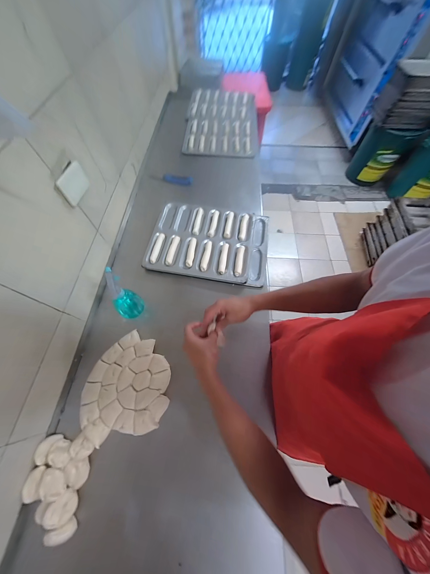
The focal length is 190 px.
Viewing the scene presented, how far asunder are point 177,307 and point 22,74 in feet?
2.118

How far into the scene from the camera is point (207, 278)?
712mm

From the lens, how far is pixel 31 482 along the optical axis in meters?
0.443

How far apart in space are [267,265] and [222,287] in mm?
1123

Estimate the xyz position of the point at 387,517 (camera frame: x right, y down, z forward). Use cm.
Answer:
(15.4, 20.6, 16.9)

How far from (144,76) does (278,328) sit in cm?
181.7

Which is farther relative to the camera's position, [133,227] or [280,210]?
[280,210]

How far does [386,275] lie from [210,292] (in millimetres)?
508

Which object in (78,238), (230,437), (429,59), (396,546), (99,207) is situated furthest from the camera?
(429,59)

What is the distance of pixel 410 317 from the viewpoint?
0.186m

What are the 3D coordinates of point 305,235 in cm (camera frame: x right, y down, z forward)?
(88.8, -50.4, 185.1)

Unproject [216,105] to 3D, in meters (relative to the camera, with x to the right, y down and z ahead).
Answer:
(0.010, -1.219, 1.274)

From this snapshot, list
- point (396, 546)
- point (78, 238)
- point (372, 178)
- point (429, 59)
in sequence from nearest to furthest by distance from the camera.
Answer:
point (396, 546) < point (78, 238) < point (429, 59) < point (372, 178)

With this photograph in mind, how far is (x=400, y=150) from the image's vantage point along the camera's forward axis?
1.757m

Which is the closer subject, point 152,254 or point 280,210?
point 152,254

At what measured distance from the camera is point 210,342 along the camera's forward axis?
0.436 meters

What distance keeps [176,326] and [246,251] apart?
38.7 cm

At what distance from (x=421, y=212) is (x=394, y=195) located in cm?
67.3

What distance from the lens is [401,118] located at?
1.553 metres

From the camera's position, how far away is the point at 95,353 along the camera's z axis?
64.2cm

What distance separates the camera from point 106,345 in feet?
2.190

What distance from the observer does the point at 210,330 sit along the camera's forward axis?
0.477 m

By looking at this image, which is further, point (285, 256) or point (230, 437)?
point (285, 256)
